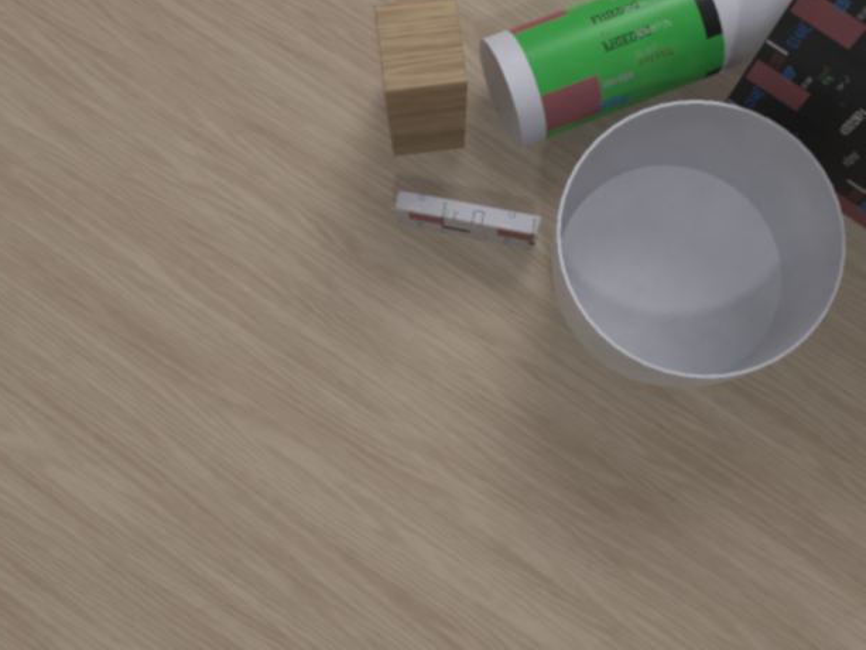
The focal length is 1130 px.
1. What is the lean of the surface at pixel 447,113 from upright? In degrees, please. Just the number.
0
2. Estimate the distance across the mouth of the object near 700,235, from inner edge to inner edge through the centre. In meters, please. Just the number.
0.14
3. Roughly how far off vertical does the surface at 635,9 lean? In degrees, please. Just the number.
76
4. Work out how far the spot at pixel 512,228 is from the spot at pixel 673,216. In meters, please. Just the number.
0.10
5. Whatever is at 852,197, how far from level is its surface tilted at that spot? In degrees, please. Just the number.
90
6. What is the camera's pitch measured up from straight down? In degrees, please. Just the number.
10
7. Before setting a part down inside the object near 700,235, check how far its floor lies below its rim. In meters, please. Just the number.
0.09
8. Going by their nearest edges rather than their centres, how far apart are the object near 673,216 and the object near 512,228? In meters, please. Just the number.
0.01
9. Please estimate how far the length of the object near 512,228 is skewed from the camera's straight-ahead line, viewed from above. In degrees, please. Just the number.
75
